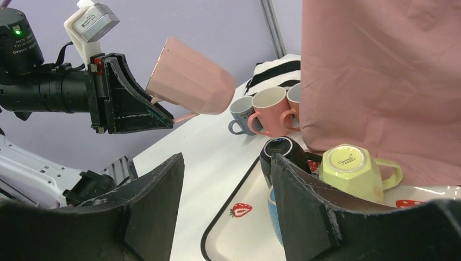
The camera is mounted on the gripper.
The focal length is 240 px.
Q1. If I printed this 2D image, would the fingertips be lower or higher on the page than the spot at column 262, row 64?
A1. lower

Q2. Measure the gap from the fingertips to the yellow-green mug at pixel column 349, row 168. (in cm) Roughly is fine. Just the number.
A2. 21

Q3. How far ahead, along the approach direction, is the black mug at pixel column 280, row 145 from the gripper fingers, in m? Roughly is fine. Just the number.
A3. 0.14

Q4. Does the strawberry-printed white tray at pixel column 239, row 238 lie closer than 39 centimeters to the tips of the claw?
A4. yes

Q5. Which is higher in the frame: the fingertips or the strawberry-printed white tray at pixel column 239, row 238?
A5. the fingertips

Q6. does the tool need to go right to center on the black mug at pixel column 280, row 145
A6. yes

